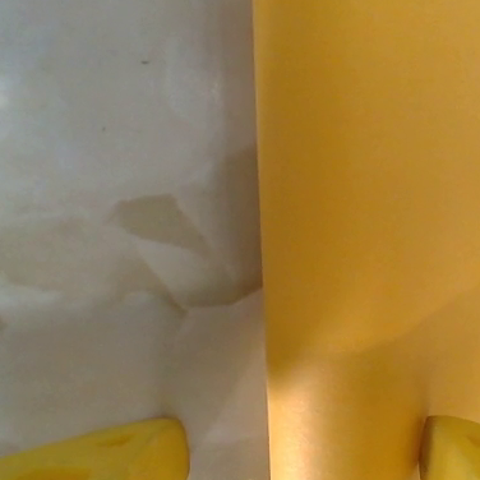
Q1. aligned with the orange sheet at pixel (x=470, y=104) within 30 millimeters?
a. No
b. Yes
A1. a

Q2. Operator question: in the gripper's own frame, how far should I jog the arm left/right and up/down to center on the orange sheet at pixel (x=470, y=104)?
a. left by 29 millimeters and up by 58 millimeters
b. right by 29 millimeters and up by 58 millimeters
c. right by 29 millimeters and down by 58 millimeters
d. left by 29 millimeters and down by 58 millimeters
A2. b

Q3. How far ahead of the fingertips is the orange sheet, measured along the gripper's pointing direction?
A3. 18 millimeters

